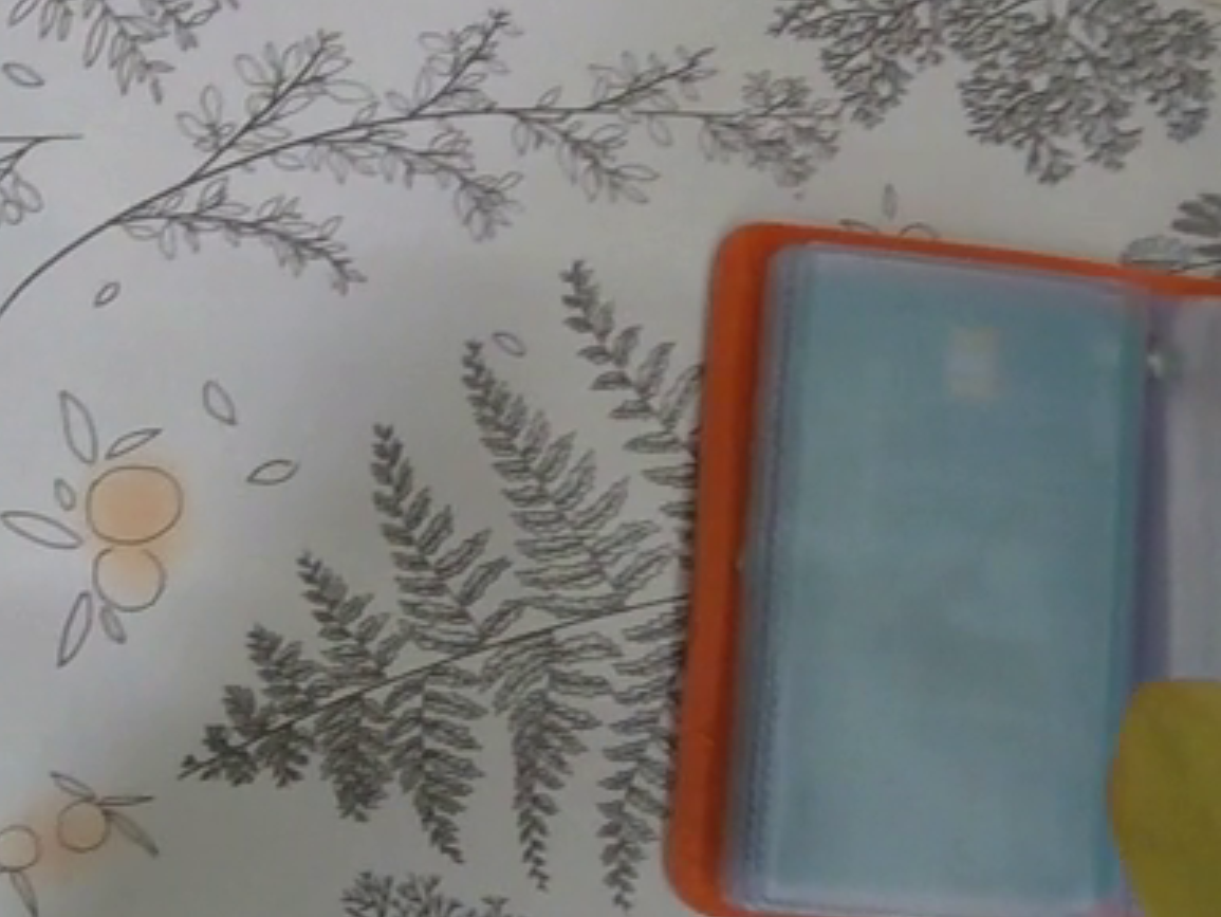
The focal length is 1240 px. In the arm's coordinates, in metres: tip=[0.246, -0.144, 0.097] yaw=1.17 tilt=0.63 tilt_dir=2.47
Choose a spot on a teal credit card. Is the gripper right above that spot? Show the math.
Teal credit card: at (949, 436)
Going straight down, the gripper lands at: (379, 633)
Offset right in the picture ≈ 0.083 m
Offset up in the picture ≈ 0.027 m
Picture right, in the arm's axes = (cos(yaw), sin(yaw)) = (cos(1.17), sin(1.17)) = (0.390, 0.921)
Picture up, in the arm's axes = (-sin(yaw), cos(yaw)) = (-0.921, 0.390)
Move = offset right · picture right + offset up · picture up = 0.083 · (0.390, 0.921) + 0.027 · (-0.921, 0.390) = (0.008, 0.087) m
New position = tip + move = (0.246, -0.144) + (0.008, 0.087) = (0.254, -0.057) m
Distance to move = √(0.008² + 0.087²) = 0.087 m
Lined up (within 0.02 m)? 0.087 ≥ 0.02, so no
